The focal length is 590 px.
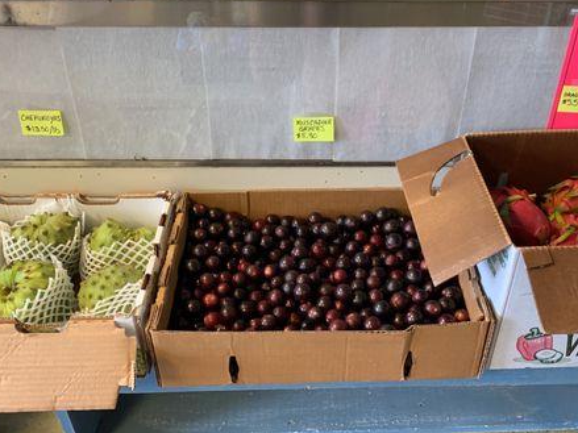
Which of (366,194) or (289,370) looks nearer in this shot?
(289,370)

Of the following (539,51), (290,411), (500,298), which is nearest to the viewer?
(500,298)

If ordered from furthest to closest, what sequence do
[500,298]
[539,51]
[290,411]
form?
1. [290,411]
2. [539,51]
3. [500,298]

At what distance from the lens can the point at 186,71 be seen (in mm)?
1311

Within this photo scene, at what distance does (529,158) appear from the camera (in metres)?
1.32

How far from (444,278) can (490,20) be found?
583 millimetres

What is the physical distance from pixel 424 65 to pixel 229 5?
44cm

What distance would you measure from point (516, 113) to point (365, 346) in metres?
0.67

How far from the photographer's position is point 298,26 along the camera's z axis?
1.23 meters

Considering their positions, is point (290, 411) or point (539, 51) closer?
point (539, 51)

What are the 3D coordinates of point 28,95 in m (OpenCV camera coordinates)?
(-0.59, -0.27, 1.36)

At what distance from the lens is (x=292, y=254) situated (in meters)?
1.38

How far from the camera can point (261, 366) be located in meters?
1.14

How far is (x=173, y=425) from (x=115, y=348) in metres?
0.53

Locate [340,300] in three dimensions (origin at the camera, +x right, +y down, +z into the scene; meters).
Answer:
(0.11, 0.18, 1.26)

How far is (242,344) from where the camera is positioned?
3.62 ft

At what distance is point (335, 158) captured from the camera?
1.44m

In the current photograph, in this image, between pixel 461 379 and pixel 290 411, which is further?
pixel 290 411

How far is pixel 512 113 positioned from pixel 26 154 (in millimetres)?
1166

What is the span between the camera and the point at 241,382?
1.16 metres

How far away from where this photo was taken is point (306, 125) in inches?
54.5

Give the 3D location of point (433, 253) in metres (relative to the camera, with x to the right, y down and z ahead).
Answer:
(0.26, 0.07, 1.05)

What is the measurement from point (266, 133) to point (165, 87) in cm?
25
